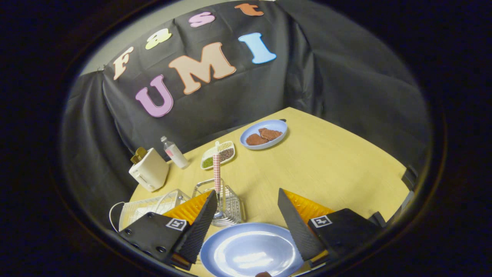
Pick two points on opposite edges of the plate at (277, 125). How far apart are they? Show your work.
Real size ≈ 20.2 cm
Opposite edges: (241, 142), (287, 127)
Size in the image = √((287 - 241)² + (142 - 127)²) = 48 px
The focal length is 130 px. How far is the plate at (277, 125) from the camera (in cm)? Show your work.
Depth = focal length · real size / size in the image = 130 · 20.2 / 48 = 54.7 cm
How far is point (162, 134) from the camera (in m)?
0.796
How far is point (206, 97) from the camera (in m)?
0.727
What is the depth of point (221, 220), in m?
0.195
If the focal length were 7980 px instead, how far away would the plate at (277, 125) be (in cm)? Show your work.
Depth = focal length · real size / size in the image = 7980 · 20.2 / 48 = 3358.2 cm
